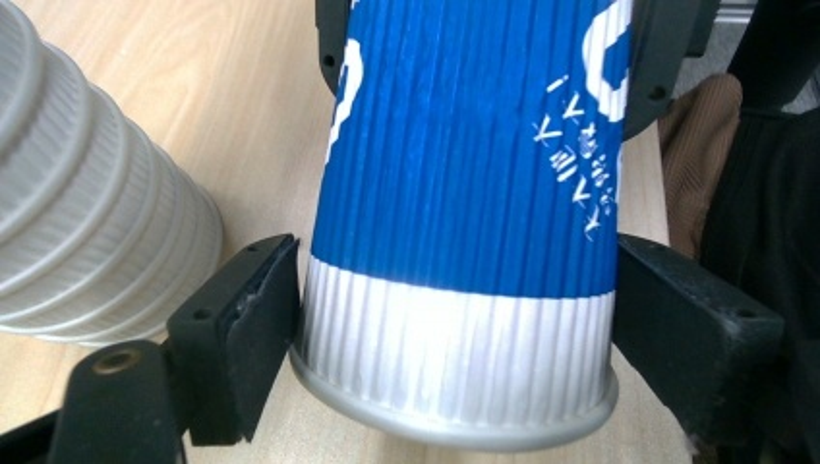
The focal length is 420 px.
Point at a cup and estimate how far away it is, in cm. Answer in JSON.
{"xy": [455, 194], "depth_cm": 6.2}
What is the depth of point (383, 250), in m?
0.072
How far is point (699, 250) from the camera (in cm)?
23.0
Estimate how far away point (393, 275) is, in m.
0.071
